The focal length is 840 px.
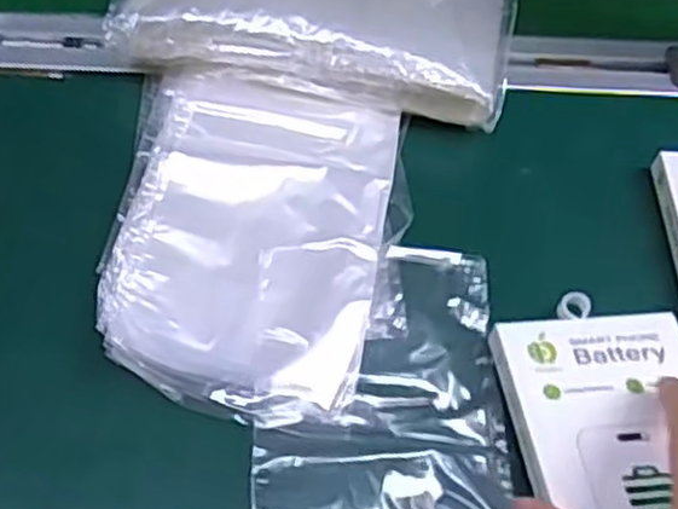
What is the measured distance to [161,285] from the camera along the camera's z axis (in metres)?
0.348

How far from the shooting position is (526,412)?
1.064 feet

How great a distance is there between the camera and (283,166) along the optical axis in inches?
15.33

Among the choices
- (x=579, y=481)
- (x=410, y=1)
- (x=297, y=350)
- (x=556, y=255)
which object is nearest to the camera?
(x=579, y=481)

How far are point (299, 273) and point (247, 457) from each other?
87 millimetres

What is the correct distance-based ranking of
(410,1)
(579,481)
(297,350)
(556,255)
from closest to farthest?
(579,481) → (297,350) → (556,255) → (410,1)

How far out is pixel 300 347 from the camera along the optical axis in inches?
13.46

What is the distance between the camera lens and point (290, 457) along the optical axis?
313 millimetres

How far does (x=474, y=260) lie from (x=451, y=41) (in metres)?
0.110

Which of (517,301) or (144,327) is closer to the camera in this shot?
(144,327)

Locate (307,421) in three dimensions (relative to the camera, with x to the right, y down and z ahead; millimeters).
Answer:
(-13, 66, 325)

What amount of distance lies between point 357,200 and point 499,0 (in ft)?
0.437

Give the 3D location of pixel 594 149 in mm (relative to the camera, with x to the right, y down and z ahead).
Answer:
(126, -52, 434)

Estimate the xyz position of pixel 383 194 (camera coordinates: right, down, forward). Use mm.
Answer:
(20, -27, 388)

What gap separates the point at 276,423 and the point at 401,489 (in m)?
0.054

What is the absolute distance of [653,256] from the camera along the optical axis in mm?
392

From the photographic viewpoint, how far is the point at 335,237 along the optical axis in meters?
0.372

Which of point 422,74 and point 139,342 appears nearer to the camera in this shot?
point 139,342

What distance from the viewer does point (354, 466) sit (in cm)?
31.6

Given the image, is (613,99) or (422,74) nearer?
(422,74)

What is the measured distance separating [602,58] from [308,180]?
193mm

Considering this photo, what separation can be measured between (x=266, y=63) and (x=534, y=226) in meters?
0.148

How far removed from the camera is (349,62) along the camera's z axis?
0.404 metres
